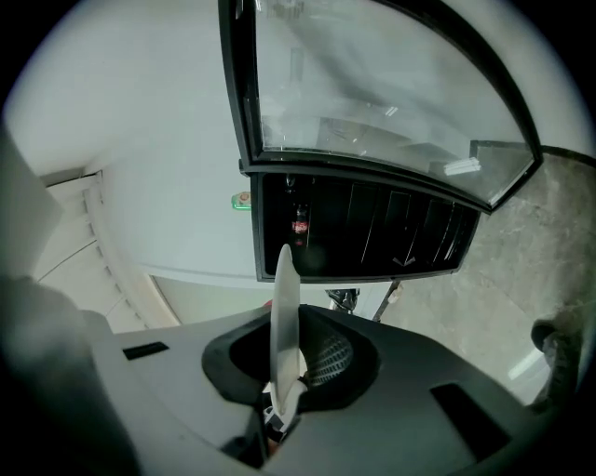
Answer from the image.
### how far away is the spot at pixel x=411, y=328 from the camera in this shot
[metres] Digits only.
0.868

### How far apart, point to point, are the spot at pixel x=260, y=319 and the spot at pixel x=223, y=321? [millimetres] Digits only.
22

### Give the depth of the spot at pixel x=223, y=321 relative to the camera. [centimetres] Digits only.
6.7

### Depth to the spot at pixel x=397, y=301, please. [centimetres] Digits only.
106.3

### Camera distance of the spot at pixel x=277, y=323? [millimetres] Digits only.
79

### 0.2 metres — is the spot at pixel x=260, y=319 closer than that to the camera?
yes

